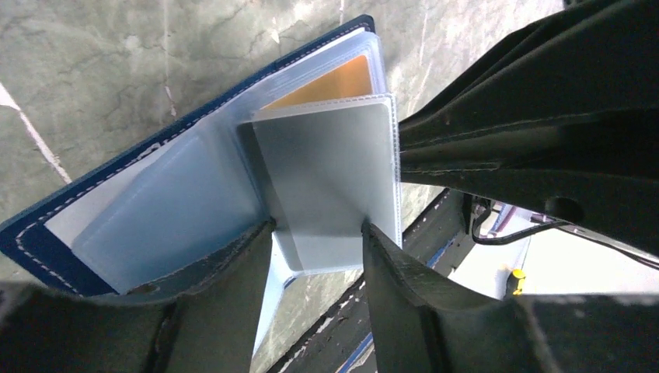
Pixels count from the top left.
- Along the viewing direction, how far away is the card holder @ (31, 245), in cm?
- roughly 8.9 centimetres
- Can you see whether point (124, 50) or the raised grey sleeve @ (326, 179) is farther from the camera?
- the raised grey sleeve @ (326, 179)
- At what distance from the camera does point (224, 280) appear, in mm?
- roughly 84 millimetres
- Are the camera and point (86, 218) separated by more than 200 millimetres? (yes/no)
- no
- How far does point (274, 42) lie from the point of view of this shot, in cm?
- roughly 13.0 centimetres
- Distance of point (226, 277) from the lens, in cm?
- roughly 8.6 centimetres
